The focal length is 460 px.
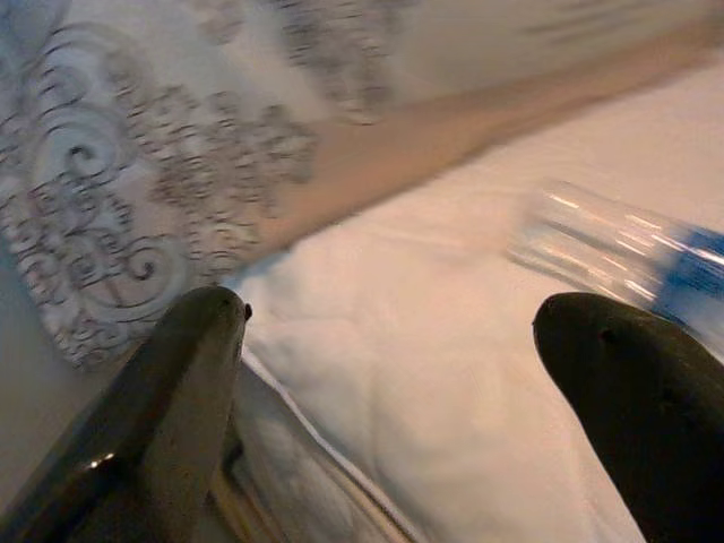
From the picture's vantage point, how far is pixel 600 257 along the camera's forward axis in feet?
1.156

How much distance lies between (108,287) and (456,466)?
26.0cm

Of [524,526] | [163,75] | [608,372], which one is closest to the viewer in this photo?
[608,372]

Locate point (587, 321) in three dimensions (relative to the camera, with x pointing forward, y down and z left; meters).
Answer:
(0.082, 0.010, -0.041)

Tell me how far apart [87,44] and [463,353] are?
0.318m

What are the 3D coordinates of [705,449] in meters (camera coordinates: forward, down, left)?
(0.061, 0.024, -0.045)

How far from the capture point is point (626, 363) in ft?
0.239

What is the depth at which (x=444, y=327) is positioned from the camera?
330mm

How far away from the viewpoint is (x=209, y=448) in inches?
3.09

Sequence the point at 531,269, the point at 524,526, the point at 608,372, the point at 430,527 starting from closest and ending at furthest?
the point at 608,372 → the point at 524,526 → the point at 430,527 → the point at 531,269

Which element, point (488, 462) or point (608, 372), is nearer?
point (608, 372)

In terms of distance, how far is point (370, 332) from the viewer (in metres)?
0.335

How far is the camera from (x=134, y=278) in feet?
1.054

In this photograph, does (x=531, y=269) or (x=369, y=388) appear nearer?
(x=369, y=388)

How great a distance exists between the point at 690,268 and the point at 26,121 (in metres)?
0.428

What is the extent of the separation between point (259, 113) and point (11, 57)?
0.553 feet

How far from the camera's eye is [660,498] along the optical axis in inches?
2.71

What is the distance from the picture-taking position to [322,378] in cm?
33.0

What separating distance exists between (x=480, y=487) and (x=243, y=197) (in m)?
0.272

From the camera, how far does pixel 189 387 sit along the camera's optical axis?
0.069m

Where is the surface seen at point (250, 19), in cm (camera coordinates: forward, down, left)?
(37.9, -20.5, 9.4)

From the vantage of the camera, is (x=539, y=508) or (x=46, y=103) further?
(x=46, y=103)

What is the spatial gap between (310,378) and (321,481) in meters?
0.086
